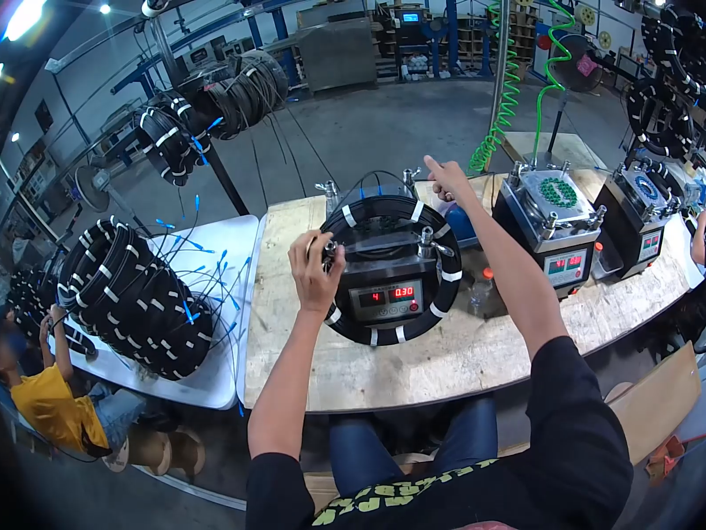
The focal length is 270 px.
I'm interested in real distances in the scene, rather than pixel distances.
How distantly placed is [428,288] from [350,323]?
7.60 inches

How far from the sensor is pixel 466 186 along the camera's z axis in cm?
46.0

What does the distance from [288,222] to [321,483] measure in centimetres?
86.1

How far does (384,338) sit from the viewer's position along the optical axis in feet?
1.83

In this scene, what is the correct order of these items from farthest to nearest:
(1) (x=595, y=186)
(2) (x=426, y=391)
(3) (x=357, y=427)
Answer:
(1) (x=595, y=186) > (3) (x=357, y=427) > (2) (x=426, y=391)

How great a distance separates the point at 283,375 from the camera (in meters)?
0.39

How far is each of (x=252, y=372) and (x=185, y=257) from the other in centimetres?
59.2

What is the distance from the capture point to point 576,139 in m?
1.93

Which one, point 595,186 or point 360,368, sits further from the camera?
point 595,186

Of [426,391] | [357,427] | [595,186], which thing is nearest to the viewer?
[426,391]

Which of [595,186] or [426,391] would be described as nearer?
[426,391]

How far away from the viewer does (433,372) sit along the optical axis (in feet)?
1.98

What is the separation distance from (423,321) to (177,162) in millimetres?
799

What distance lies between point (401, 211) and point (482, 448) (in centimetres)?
62.3

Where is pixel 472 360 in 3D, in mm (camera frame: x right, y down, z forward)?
(292, 241, 598)

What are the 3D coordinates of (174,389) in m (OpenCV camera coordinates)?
(-0.590, 0.418, 0.681)

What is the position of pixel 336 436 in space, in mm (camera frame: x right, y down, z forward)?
(-49, 460, 622)

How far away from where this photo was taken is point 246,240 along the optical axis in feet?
3.18

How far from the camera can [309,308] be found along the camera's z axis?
0.49 meters

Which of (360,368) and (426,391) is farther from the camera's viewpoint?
(360,368)

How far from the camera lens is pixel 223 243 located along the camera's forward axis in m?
0.99

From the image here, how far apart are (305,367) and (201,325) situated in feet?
1.52

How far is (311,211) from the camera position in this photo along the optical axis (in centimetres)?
96.4
